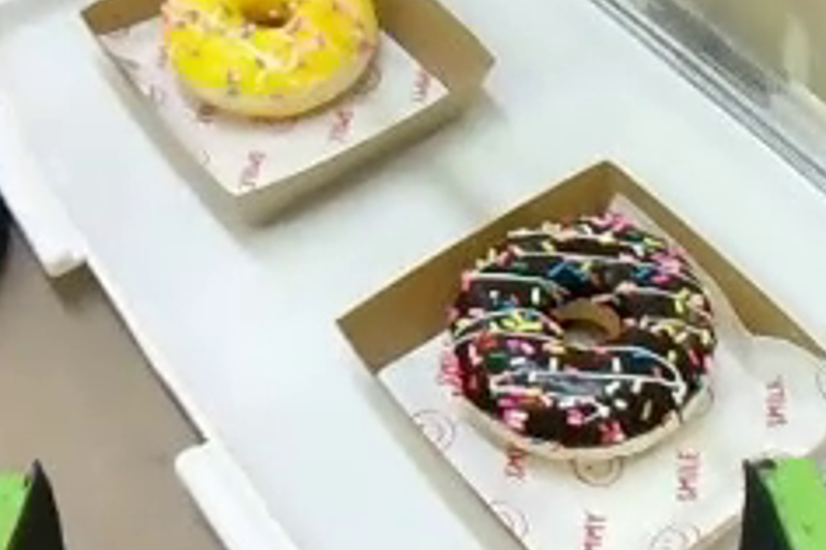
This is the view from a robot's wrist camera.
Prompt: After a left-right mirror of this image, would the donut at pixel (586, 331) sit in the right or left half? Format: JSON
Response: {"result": "left"}

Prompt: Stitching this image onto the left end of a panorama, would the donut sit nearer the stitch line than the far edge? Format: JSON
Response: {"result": "yes"}

